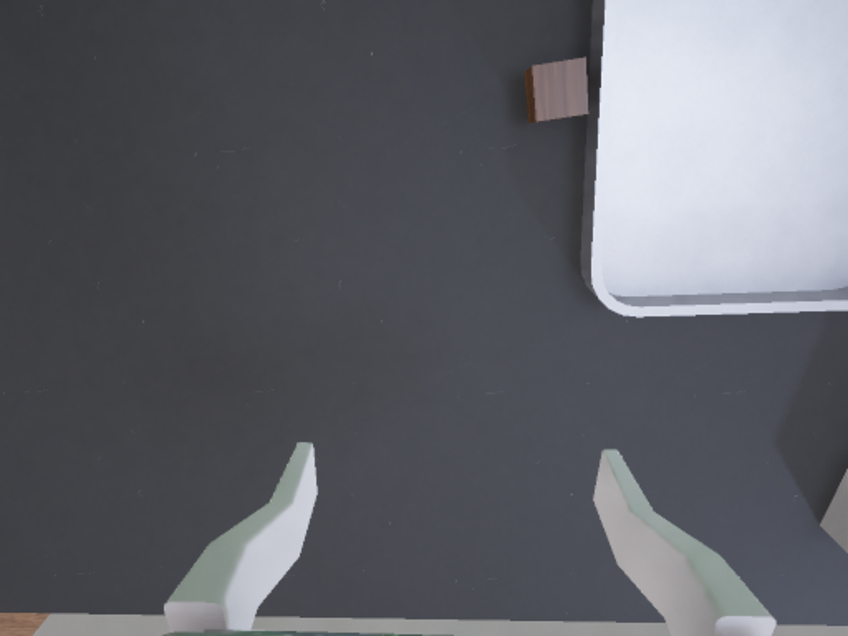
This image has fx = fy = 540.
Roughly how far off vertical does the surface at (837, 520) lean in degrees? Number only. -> 0
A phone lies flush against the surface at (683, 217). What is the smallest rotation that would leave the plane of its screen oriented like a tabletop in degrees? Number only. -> 0
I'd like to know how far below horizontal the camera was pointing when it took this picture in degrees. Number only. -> 72
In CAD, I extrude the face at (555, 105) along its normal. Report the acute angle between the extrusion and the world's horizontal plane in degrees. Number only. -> 90
